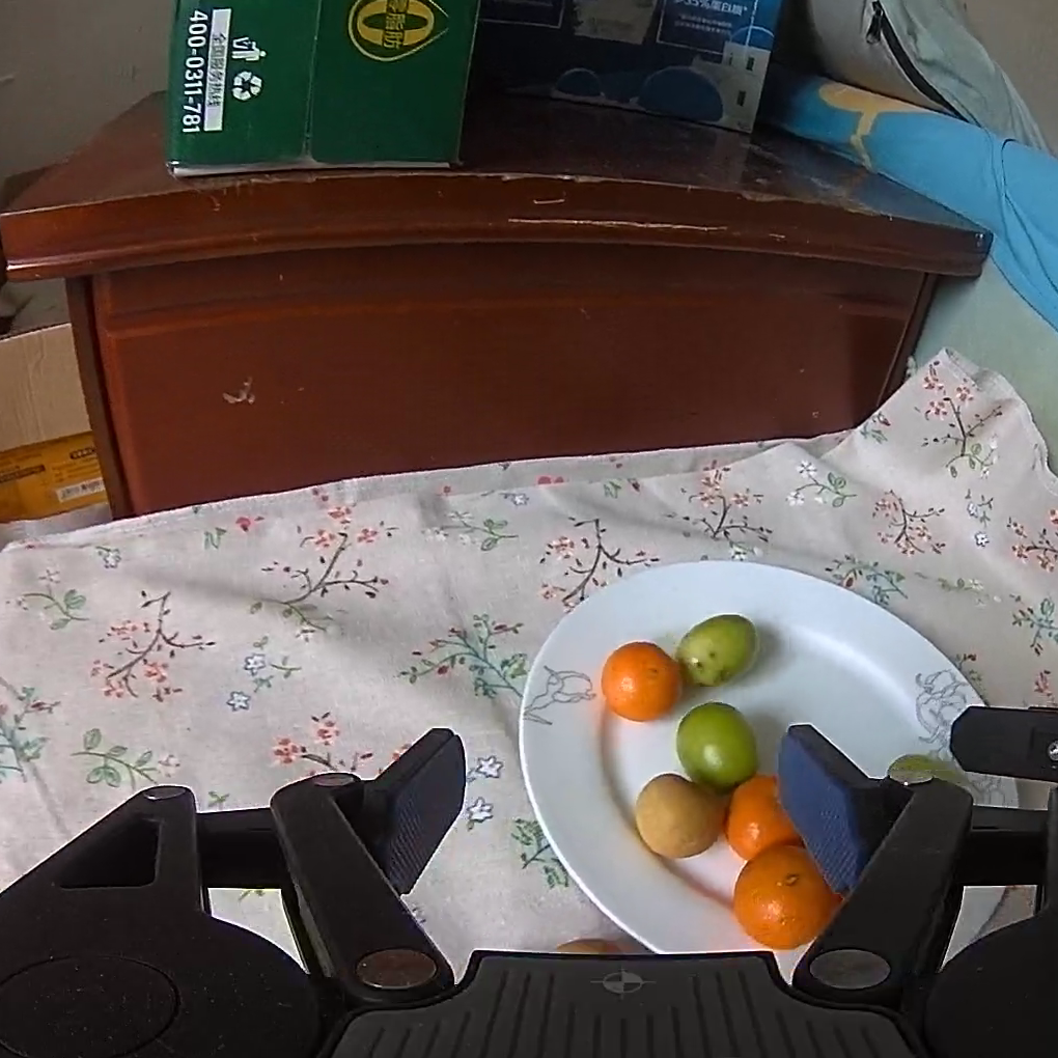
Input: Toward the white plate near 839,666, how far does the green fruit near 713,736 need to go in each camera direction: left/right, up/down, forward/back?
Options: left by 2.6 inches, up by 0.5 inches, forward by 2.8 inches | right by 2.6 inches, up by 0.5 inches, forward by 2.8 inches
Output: right by 2.6 inches, up by 0.5 inches, forward by 2.8 inches
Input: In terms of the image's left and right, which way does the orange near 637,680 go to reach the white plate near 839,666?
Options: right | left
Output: right
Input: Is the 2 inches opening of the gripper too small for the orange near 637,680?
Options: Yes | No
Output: No
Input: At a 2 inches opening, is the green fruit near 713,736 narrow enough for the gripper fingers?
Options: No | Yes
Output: Yes
